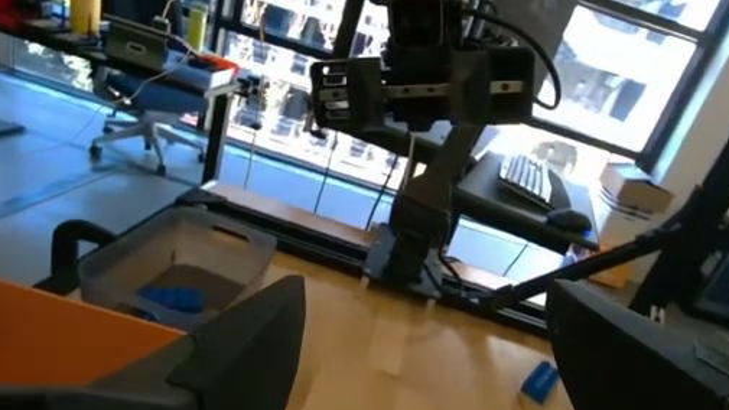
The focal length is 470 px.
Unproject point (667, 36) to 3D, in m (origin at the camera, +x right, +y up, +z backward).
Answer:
(2.139, 1.187, -3.204)

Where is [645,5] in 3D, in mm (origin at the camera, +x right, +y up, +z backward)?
(1951, 1385, -3159)

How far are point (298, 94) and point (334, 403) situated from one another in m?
3.159

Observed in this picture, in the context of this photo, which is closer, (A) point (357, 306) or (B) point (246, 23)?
(A) point (357, 306)

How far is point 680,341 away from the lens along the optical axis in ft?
0.231

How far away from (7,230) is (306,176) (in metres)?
1.800

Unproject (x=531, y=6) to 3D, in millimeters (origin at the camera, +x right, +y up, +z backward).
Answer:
(395, 468, -1092)

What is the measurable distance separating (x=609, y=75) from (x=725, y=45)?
693mm

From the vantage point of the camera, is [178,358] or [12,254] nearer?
[178,358]

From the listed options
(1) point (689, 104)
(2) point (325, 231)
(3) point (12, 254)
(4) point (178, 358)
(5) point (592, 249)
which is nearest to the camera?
(4) point (178, 358)

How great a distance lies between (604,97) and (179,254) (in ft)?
11.550

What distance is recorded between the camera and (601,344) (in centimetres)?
8.0

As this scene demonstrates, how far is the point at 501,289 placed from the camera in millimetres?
731

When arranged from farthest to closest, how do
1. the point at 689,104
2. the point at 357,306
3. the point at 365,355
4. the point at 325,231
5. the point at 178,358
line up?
1. the point at 689,104
2. the point at 325,231
3. the point at 357,306
4. the point at 365,355
5. the point at 178,358

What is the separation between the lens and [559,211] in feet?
3.576

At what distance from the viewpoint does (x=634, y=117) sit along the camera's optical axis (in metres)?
3.395

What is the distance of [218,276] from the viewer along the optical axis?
635 millimetres

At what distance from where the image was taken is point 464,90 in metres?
0.394

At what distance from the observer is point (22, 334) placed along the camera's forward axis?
0.357 metres

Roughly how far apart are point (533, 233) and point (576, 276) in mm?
380

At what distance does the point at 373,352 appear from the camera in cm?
58.4

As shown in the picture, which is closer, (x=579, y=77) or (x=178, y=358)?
(x=178, y=358)

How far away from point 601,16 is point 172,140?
311.6 centimetres
